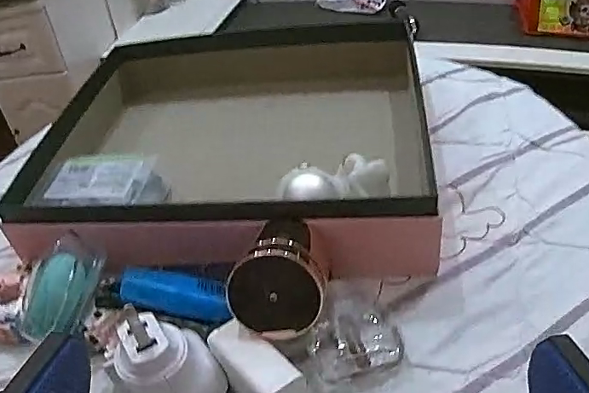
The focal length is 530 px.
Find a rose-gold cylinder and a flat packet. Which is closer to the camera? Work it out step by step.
Rose-gold cylinder: at (275, 290), depth ≈ 23.5 cm
Flat packet: at (107, 179), depth ≈ 34.7 cm
Depths: 23.5 < 34.7
Closer to the camera: rose-gold cylinder
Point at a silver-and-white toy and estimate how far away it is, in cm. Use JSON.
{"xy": [329, 179], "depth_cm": 30.9}
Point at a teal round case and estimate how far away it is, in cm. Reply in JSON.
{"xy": [60, 290], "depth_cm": 26.4}
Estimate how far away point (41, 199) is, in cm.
34.0
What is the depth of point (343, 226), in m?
0.281
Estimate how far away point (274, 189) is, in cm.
36.7
